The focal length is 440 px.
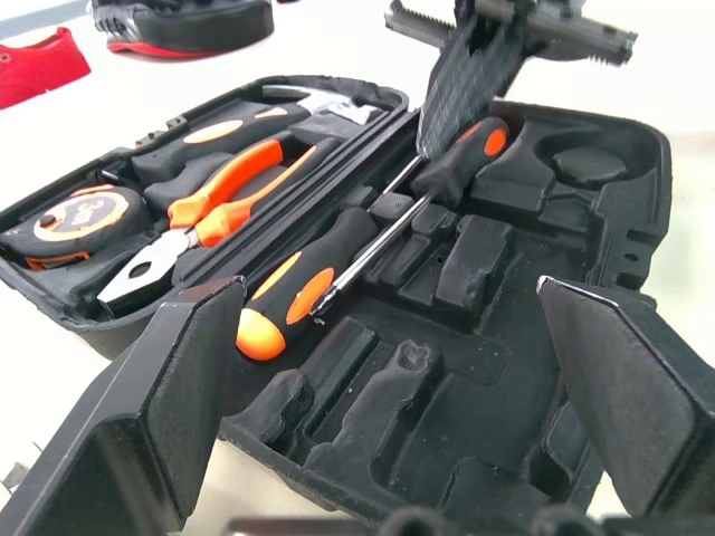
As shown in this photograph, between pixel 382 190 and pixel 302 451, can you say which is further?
pixel 382 190

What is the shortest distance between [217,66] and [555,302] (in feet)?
1.73

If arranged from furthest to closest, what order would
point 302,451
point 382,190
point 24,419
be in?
point 382,190
point 24,419
point 302,451

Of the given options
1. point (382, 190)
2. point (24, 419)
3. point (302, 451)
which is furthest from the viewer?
point (382, 190)

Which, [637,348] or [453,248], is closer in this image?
[637,348]

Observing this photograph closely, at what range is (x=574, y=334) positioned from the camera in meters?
0.09

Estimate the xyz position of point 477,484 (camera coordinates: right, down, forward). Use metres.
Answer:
(0.035, 0.062, 0.128)

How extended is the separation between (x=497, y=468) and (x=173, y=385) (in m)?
0.10

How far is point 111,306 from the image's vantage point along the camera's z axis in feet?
0.61

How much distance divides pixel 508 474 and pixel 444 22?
0.21m

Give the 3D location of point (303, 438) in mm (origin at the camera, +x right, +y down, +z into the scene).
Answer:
(-16, 51, 136)

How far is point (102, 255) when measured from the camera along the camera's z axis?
21.6 centimetres

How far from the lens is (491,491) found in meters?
0.13

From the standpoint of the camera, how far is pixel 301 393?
0.466ft

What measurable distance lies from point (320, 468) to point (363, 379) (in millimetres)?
41

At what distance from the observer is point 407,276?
0.18m

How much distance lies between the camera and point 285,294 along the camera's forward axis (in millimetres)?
173

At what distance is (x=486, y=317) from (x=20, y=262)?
0.22 meters

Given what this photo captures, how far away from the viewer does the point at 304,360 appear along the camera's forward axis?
0.555 feet

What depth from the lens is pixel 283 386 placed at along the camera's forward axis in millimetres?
141

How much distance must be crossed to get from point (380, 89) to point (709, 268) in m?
0.23

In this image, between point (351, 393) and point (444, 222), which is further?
point (444, 222)

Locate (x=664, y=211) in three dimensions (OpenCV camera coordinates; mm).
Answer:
(126, -25, 179)
